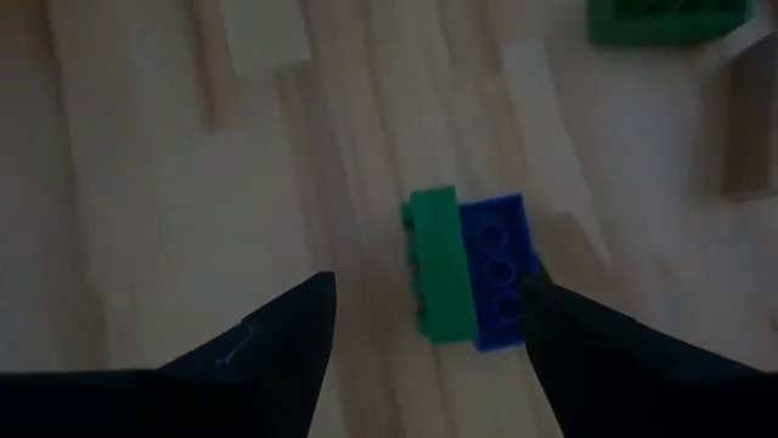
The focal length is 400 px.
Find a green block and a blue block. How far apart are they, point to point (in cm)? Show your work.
Green block: pixel (430, 211), depth ≈ 17.0 cm
Blue block: pixel (495, 229), depth ≈ 17.2 cm
Gap in the image plane ≈ 2.9 cm
Depth gap = 17.2 - 17.0 = 0.2 cm
Straight-line distance = √(gap in the image plane² + depth gap²) = √(2.9² + 0.2²) = 2.9 cm
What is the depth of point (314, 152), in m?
0.206
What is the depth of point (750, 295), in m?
0.189
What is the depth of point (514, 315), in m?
0.167
